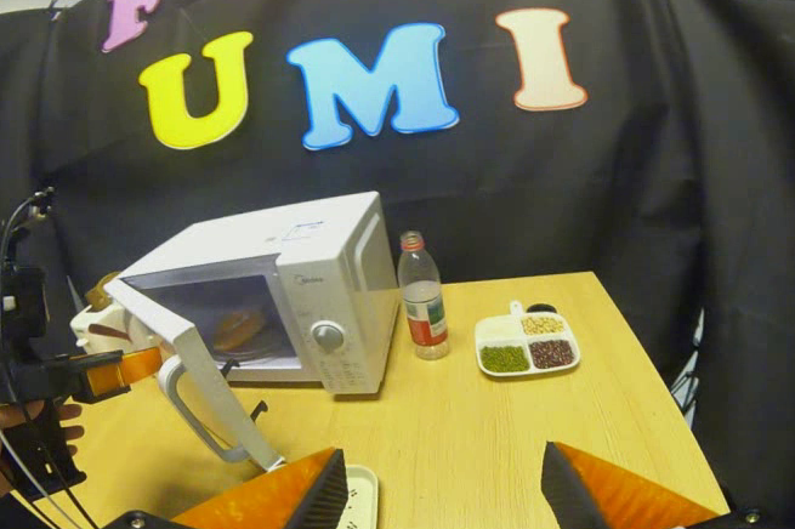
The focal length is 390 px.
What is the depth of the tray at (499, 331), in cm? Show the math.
Actual size ~ 15.6 cm
Edges: (475, 342), (573, 335)
Apparent size = sqrt((573 - 475)**2 + (342 - 335)**2) = 98 px
Depth = focal length * actual size / apparent size = 390 * 15.6 / 98 = 62.1 cm
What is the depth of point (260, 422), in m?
0.511
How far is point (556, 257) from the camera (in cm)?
84.5
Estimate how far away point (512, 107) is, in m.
0.726
